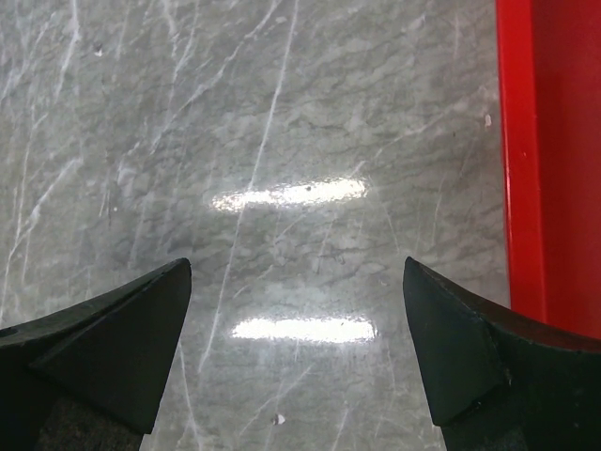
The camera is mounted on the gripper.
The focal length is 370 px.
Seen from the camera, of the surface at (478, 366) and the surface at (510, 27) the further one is the surface at (510, 27).
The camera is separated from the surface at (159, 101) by 0.336 m.
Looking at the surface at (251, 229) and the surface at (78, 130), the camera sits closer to the surface at (251, 229).
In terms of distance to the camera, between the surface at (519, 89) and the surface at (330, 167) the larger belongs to the surface at (330, 167).
